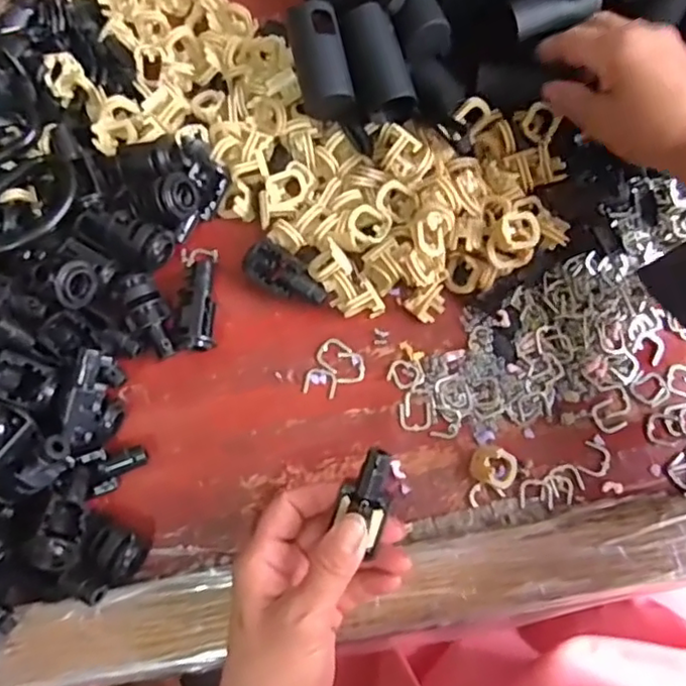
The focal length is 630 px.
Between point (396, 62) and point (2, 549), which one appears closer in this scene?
point (2, 549)

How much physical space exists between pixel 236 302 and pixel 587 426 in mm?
229

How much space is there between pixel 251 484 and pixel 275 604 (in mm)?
96

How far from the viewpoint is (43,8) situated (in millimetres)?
423

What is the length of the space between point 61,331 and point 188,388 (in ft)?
0.259

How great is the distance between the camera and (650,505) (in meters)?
0.361

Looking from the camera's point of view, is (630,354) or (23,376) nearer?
(23,376)

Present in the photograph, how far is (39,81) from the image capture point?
0.396 meters

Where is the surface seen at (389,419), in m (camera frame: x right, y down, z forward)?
(0.028, 0.046, 0.378)

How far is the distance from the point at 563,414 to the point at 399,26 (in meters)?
0.255

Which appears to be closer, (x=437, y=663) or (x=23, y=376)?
(x=23, y=376)

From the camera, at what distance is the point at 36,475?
1.049 ft

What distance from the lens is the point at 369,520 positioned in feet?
0.957

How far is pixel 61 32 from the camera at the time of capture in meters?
0.413

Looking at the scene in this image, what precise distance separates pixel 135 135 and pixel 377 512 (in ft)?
0.911

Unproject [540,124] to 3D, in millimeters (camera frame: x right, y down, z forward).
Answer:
(129, -143, 408)

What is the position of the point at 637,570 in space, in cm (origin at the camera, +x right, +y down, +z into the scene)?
(16.3, 12.6, 34.7)

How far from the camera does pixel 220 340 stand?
1.260 feet

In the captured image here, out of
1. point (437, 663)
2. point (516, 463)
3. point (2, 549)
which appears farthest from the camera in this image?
point (437, 663)

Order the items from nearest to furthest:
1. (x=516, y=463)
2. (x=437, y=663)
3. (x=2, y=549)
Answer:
1. (x=2, y=549)
2. (x=516, y=463)
3. (x=437, y=663)

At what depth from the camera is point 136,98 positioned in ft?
1.314

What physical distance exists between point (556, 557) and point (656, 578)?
0.056 m

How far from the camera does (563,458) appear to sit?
37.7 centimetres
